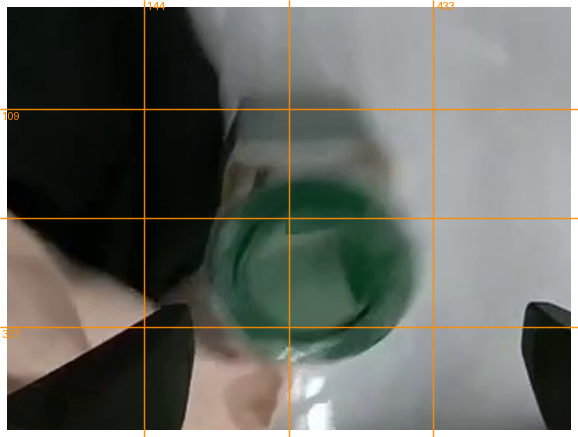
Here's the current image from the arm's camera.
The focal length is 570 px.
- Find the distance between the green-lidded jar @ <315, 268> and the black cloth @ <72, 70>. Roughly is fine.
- approx. 9 centimetres
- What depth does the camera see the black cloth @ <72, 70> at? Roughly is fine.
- approx. 17 centimetres
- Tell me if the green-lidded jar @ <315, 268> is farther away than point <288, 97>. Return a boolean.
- false
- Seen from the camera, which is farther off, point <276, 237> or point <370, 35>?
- point <370, 35>
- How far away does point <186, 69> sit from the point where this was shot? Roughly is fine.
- approx. 19 centimetres
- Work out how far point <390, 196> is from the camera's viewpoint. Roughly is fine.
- approx. 23 centimetres
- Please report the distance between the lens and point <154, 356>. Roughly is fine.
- approx. 9 centimetres
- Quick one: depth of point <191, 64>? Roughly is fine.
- approx. 19 centimetres
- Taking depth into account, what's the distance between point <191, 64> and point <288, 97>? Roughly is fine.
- approx. 4 centimetres
